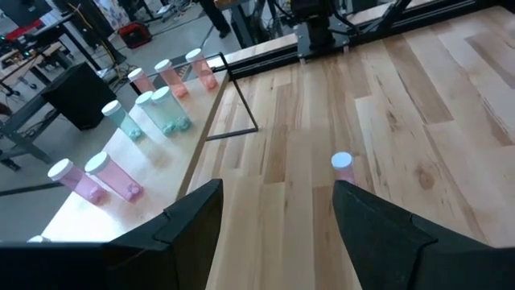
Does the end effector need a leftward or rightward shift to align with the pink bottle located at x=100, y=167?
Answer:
left
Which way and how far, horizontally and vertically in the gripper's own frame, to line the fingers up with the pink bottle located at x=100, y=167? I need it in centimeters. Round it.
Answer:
left 18, then down 6
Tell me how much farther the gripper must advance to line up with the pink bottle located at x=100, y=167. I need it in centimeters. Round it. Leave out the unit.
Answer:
16
